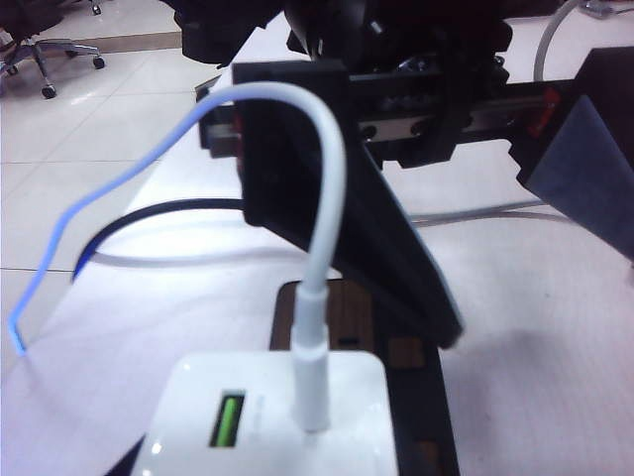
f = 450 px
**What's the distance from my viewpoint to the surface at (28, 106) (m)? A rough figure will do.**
2.53 m

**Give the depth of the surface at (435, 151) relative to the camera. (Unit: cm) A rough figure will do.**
17 cm

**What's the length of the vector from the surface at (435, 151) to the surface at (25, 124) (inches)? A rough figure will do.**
109 in

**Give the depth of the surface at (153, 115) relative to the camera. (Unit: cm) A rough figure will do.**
225 cm

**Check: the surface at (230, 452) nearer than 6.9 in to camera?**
Yes

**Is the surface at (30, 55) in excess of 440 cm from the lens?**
No

